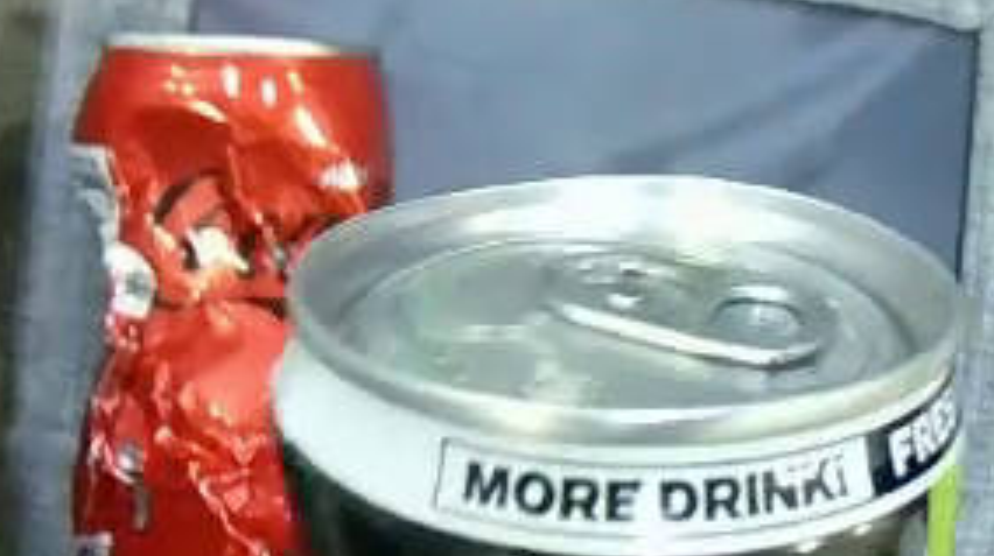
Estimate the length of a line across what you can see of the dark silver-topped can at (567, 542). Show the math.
Real span ~ 5.1 cm
Endpoints: (309, 542), (897, 542)
Span in the image = 897 - 309 = 588 px
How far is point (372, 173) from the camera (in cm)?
21.3
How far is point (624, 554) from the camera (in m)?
0.10
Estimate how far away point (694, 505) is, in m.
0.10
